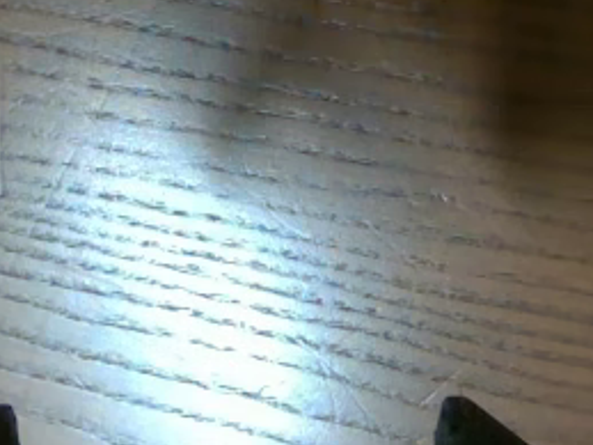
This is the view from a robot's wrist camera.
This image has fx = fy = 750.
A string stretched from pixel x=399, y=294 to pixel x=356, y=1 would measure 5cm.
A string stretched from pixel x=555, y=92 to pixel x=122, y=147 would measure 7cm.
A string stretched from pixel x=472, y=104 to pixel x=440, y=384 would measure 5cm.
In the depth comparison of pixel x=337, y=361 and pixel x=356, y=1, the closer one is pixel x=356, y=1.
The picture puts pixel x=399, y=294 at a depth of 14cm.
